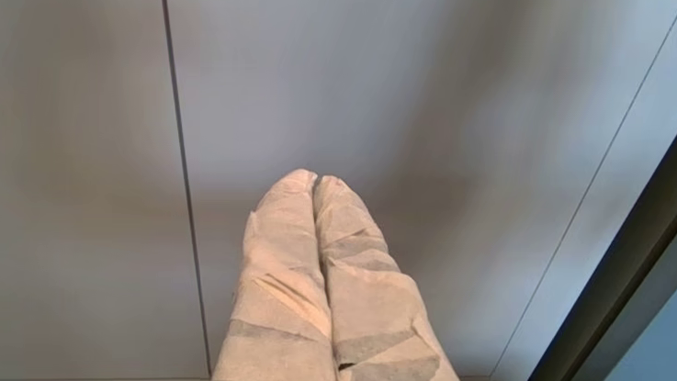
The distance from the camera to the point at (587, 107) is 66.3cm.
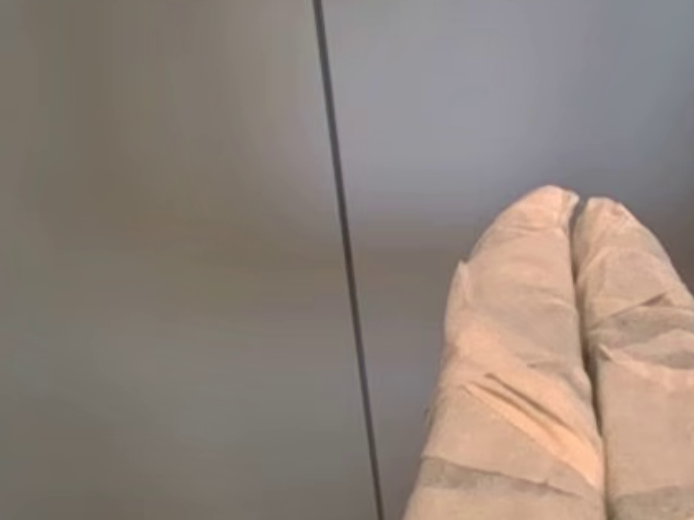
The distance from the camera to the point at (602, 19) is 57.3cm.
